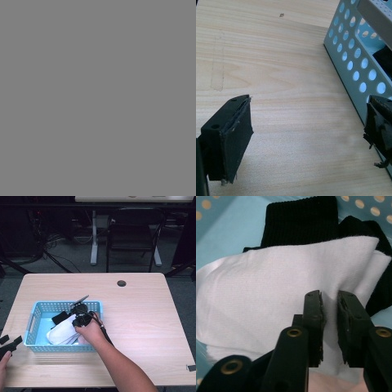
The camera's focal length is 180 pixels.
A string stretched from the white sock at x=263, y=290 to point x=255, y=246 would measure 7 cm.
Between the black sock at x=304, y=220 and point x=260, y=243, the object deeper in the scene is point x=260, y=243.
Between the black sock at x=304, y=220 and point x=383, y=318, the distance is 11 cm.
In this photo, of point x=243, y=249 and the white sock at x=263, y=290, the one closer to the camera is the white sock at x=263, y=290.
